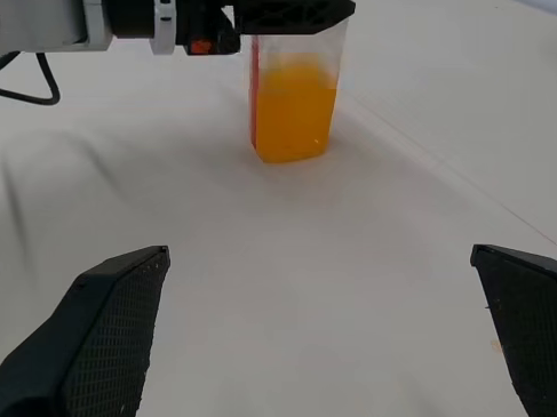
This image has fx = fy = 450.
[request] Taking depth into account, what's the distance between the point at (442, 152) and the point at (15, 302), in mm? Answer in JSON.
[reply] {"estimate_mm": 302}
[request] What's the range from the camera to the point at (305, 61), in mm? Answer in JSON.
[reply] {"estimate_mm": 275}
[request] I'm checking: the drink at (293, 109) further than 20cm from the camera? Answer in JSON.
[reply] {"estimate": true}
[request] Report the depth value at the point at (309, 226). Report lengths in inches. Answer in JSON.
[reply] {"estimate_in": 11.1}
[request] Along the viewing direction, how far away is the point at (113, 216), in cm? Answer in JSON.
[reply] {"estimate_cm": 28.6}
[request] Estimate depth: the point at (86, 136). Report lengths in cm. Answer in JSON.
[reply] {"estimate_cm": 35.3}
